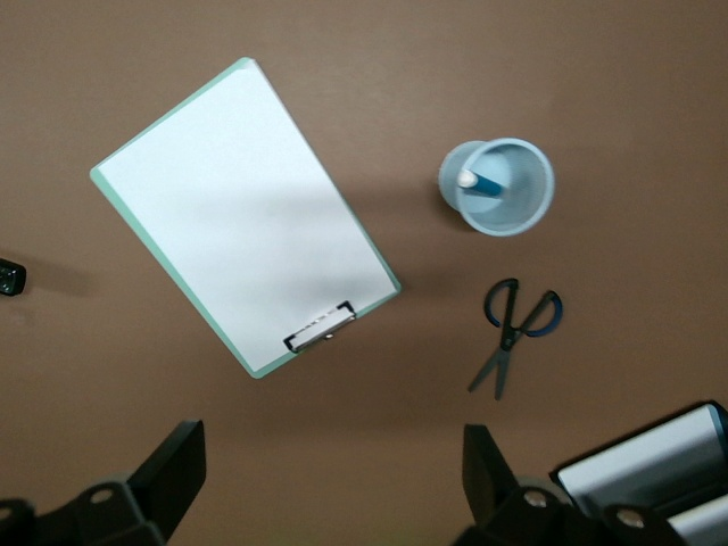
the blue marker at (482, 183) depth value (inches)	17
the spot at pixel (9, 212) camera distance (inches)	20
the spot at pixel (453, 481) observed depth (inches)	24
